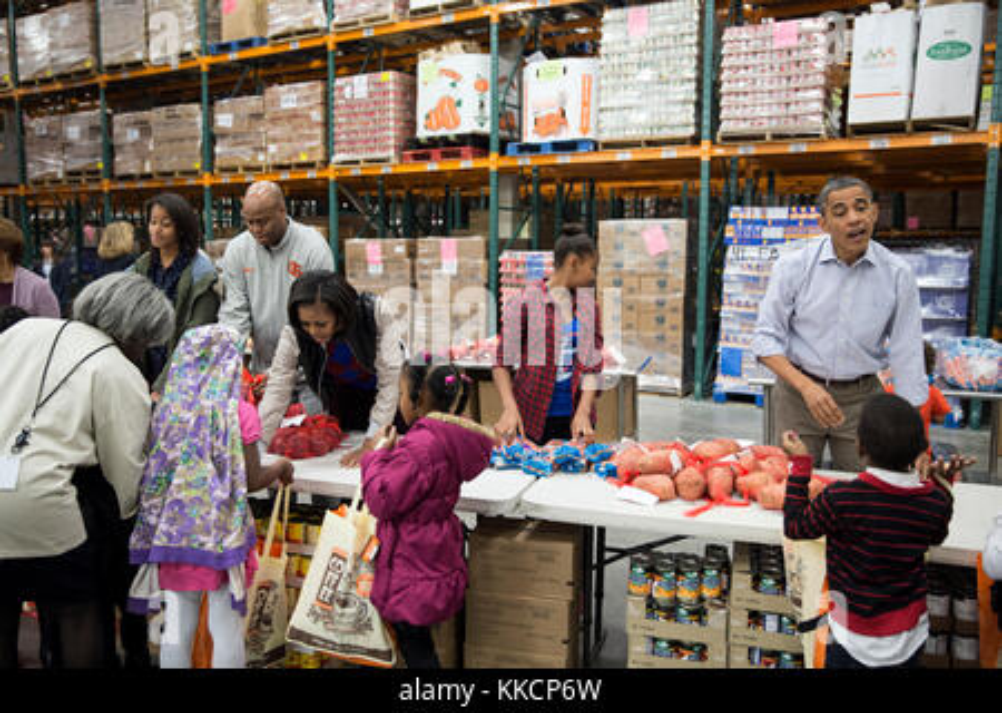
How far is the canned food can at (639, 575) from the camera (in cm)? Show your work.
Endpoints: (640, 553), (638, 596)
Actual size ≈ 14.8 cm
Apparent size = √((640 − 638)² + (596 − 553)²) = 43 px
Focal length ≈ 780 px
Depth = focal length × actual size / apparent size = 780 × 14.8 / 43 = 268.5 cm
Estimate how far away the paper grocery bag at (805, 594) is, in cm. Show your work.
Endpoints: (803, 540), (811, 668)
Actual size ≈ 37.2 cm
Apparent size = √((811 − 803)² + (668 − 540)²) = 128 px
Depth = focal length × actual size / apparent size = 780 × 37.2 / 128 = 226.7 cm
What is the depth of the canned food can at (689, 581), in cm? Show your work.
Endpoints: (688, 558), (688, 604)
Actual size ≈ 15.5 cm
Apparent size = 604 − 558 = 46 px
Depth = focal length × actual size / apparent size = 780 × 15.5 / 46 = 262.8 cm
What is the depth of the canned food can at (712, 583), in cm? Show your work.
Endpoints: (715, 559), (712, 601)
Actual size ≈ 14.3 cm
Apparent size = √((715 − 712)² + (601 − 559)²) = 42 px
Depth = focal length × actual size / apparent size = 780 × 14.3 / 42 = 265.6 cm
